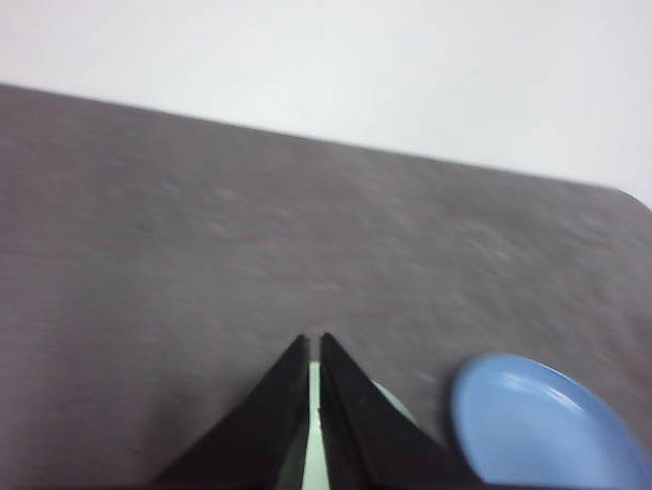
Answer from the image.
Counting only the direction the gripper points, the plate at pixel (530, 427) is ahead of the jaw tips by 0.27 m.
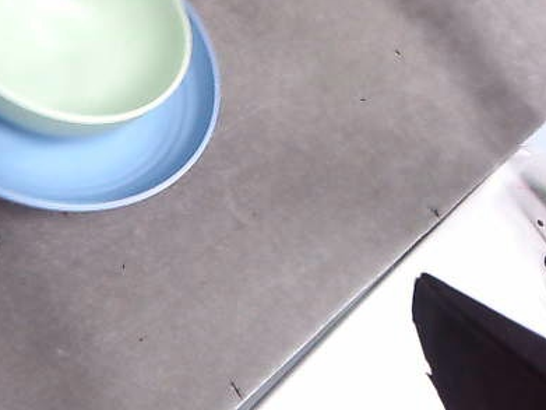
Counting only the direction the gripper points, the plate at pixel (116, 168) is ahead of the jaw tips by 0.26 m.
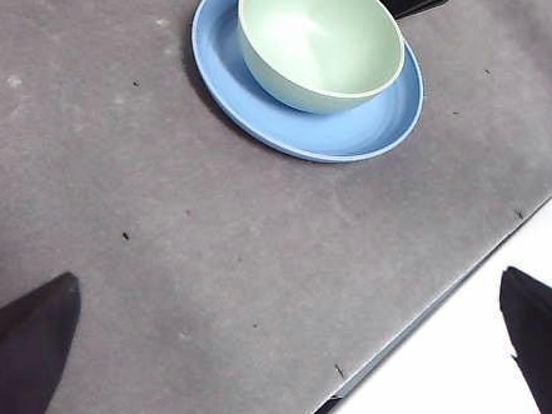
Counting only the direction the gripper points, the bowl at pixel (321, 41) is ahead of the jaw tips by 0.40 m.
